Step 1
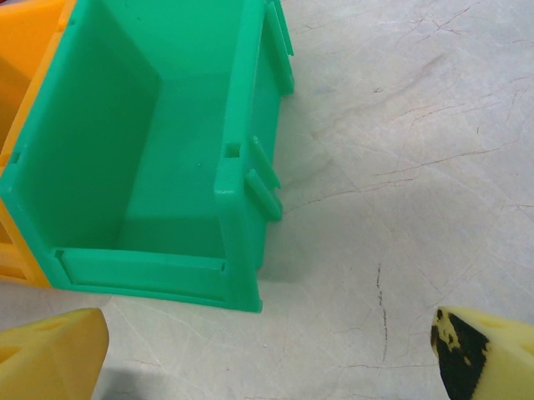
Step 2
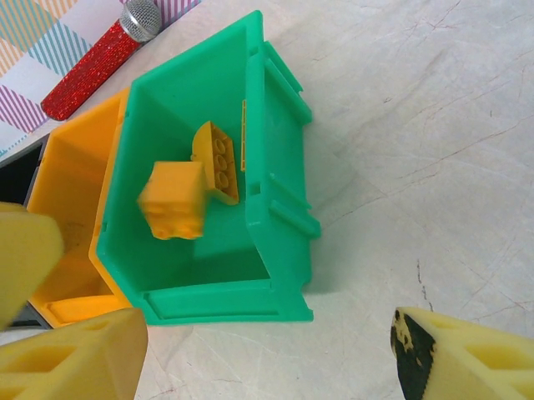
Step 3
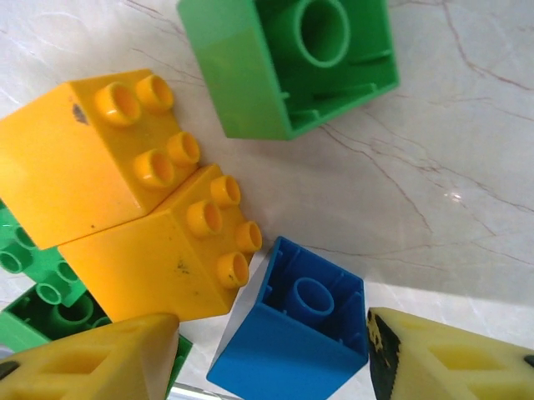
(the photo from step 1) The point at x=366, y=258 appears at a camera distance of 172 mm.
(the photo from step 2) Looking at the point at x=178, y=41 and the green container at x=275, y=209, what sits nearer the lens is the green container at x=275, y=209.
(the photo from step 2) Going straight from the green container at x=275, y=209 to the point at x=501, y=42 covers 172 mm.
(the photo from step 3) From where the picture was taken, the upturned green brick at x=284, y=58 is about 64 mm away.
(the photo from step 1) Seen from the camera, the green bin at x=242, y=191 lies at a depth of 121 mm.
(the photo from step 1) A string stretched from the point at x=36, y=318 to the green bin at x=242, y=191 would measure 192 mm.
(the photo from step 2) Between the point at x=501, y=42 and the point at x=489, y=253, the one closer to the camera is the point at x=489, y=253.
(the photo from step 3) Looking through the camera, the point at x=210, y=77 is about 74 mm away.
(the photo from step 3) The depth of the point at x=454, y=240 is 94 mm.
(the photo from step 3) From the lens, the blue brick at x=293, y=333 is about 81 mm away.
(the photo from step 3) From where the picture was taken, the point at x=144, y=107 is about 84 mm away.
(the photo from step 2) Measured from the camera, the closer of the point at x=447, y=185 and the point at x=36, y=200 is the point at x=447, y=185.
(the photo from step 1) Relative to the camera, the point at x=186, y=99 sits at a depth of 246 mm.
